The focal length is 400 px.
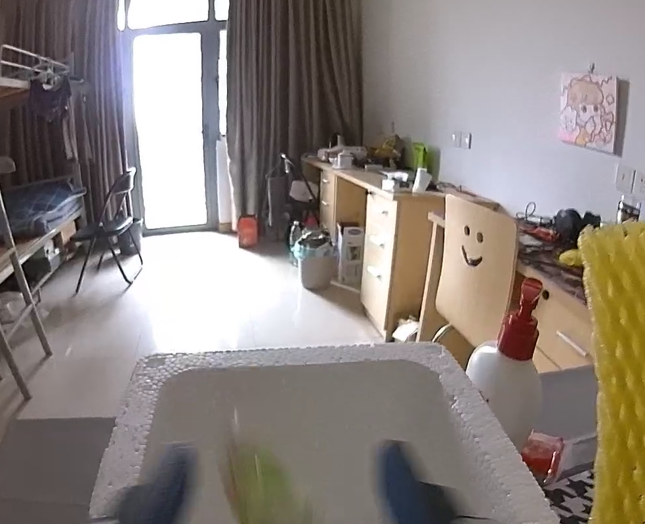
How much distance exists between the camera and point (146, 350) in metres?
1.780

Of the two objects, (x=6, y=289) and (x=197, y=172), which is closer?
(x=6, y=289)

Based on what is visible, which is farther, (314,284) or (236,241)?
(236,241)

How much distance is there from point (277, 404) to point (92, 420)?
0.275 m

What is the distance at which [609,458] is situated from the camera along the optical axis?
0.079 meters

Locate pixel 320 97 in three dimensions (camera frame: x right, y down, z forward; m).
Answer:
(0.010, -1.503, 3.458)

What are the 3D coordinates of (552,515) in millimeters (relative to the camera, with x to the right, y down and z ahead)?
(91, 88, 112)

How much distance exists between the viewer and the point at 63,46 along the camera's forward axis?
263.4cm

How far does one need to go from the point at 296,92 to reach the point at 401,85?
1027 millimetres

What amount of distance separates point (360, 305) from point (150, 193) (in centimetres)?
228.4

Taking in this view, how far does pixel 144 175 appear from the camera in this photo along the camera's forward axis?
3394mm

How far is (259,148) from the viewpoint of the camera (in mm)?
3425

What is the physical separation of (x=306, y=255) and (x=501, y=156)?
4.211 ft

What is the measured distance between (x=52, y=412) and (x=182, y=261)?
5.741 ft

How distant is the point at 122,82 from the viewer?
9.698ft

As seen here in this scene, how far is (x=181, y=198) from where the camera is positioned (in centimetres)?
356.2

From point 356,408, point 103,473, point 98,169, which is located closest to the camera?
point 103,473

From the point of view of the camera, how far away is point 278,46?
3.199 meters

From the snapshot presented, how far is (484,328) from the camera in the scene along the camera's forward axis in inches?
43.97

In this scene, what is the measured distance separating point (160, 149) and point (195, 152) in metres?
0.320

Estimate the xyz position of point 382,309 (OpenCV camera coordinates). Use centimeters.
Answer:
(29.8, 23.0, 196.8)

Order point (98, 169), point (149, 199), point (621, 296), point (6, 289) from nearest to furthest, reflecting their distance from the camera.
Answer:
point (621, 296) → point (6, 289) → point (98, 169) → point (149, 199)
